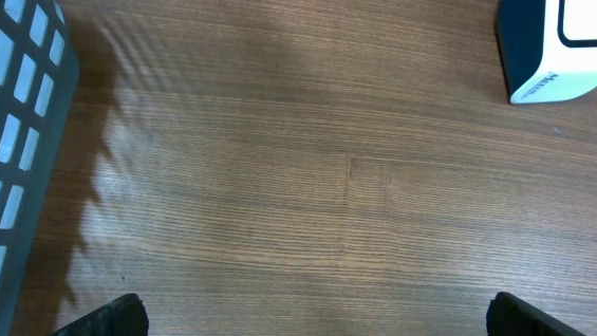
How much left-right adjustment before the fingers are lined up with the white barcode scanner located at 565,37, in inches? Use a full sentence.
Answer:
Lining my fingers up with the white barcode scanner located at 565,37 takes a sideways move of 7.9 in to the right.
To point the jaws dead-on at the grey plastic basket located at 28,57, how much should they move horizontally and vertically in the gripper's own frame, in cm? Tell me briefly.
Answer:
Shift 16.8 cm to the left and 5.5 cm up.
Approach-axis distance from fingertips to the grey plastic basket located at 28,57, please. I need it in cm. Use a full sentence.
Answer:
The gripper's remaining advance to be level with the grey plastic basket located at 28,57 is 13.8 cm.
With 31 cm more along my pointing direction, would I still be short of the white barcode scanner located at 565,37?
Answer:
No.
